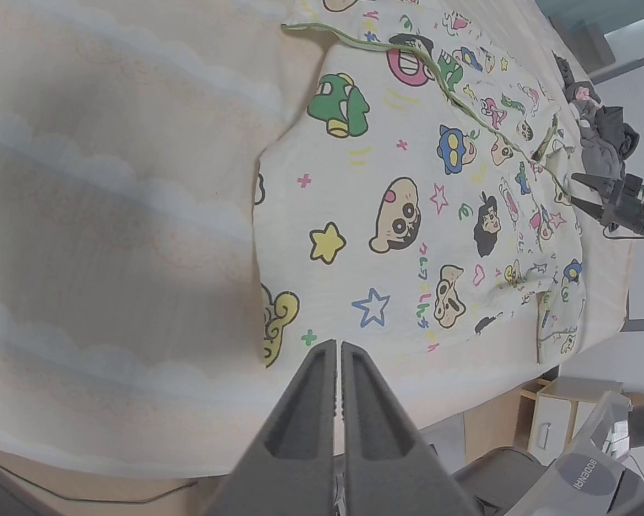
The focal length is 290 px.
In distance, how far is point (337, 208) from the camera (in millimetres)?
167

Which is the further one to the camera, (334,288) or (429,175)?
(429,175)

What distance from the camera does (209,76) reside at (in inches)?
5.24

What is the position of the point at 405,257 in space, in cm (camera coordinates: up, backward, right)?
(-0.1, -19.3, 5.7)

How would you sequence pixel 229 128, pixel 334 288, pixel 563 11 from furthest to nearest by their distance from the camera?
pixel 563 11 → pixel 334 288 → pixel 229 128

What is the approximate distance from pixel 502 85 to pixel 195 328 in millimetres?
493

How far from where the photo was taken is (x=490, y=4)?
15.16 inches

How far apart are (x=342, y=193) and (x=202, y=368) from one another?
0.121 meters

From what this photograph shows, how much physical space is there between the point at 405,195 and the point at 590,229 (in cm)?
75.2

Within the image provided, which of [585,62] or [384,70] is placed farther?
[585,62]

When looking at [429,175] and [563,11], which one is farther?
[563,11]

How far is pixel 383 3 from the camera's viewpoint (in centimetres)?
16.7

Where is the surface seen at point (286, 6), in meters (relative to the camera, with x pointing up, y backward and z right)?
(0.184, -0.160, -0.029)

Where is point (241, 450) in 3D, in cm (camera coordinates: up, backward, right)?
(-10.6, -14.3, -4.4)

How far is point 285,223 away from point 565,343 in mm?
451

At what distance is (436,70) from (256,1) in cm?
15.3

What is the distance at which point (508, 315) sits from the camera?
0.274m

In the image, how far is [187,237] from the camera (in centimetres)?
12.8

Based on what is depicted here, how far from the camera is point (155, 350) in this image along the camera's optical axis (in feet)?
0.390

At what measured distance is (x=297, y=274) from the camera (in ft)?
0.506

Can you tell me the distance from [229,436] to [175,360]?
0.172 ft

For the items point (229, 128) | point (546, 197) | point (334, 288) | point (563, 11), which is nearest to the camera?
point (229, 128)

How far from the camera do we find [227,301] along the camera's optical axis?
13.6 cm
